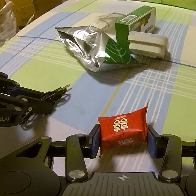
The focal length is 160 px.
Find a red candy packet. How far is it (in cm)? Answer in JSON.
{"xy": [123, 130], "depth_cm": 12.6}
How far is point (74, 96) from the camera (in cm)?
22.0
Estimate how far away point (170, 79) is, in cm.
23.5
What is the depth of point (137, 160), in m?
0.154
